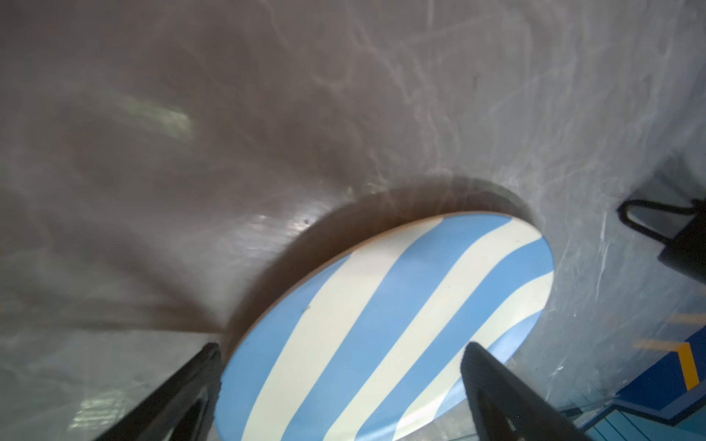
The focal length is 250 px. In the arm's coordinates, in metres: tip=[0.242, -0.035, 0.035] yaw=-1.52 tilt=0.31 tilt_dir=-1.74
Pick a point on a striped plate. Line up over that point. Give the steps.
Striped plate: at (342, 368)
Where the gripper would land: (332, 315)
Gap right in the picture ≈ 0.004 m
Gap up in the picture ≈ -0.042 m
Picture right, in the arm's axes = (cos(yaw), sin(yaw)) = (cos(-1.52), sin(-1.52)) = (0.051, -0.999)
Picture up, in the arm's axes = (-sin(yaw), cos(yaw)) = (0.999, 0.051)
Move = gap right · picture right + gap up · picture up = 0.004 · (0.051, -0.999) + (-0.042) · (0.999, 0.051) = (-0.042, -0.006) m
Target = tip + move = (0.242, -0.035) + (-0.042, -0.006) = (0.200, -0.041) m
Distance to move = √((-0.042)² + (-0.006)²) = 0.042 m
Lined up already (within 0.02 m)? 0.042 ≥ 0.02, so no
